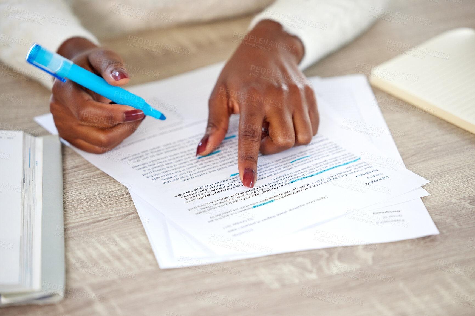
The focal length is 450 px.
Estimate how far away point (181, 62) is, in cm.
58.0
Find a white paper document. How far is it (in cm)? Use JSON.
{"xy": [280, 186], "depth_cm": 38.7}
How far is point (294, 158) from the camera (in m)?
0.423
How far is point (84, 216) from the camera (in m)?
0.373
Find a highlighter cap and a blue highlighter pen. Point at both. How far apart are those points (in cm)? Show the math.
Highlighter cap: at (49, 62), depth: about 38.5 cm
Blue highlighter pen: at (85, 79), depth: about 40.6 cm
Offset in the image plane: about 2.7 cm
Depth offset = 40.6 - 38.5 = 2.1 cm
Straight-line distance = sqrt(offset in the image plane^2 + depth offset^2) = sqrt(2.7^2 + 2.1^2) = 3.4 cm
